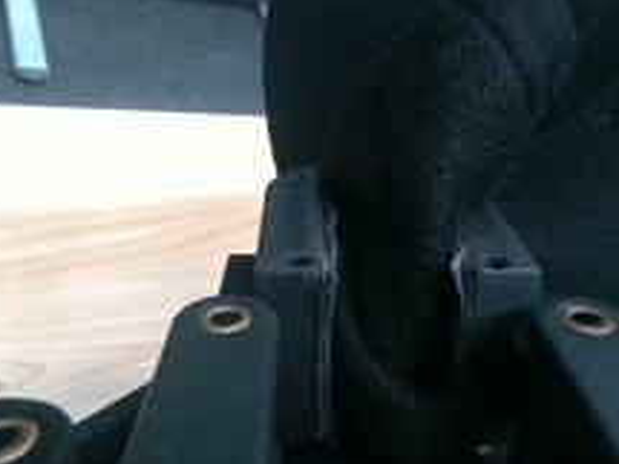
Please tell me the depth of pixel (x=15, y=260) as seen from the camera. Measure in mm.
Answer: Somewhere near 331 millimetres.
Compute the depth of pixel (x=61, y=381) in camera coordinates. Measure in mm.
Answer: That's 298 millimetres.
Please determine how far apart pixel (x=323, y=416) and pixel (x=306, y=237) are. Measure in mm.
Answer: 24 millimetres or so.
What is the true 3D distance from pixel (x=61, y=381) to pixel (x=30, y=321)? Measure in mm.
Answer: approx 37 millimetres
